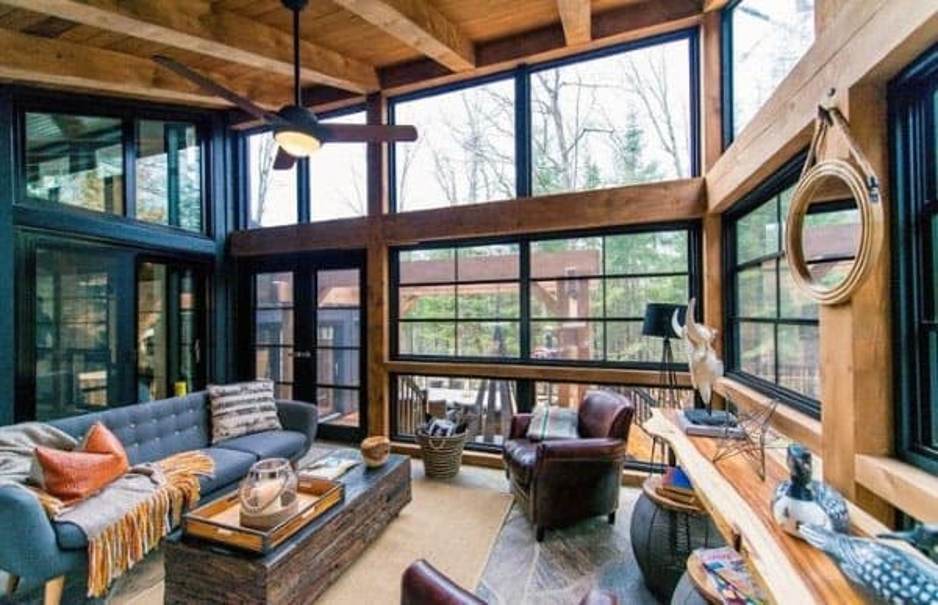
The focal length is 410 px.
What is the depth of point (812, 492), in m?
1.229
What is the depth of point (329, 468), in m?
2.658
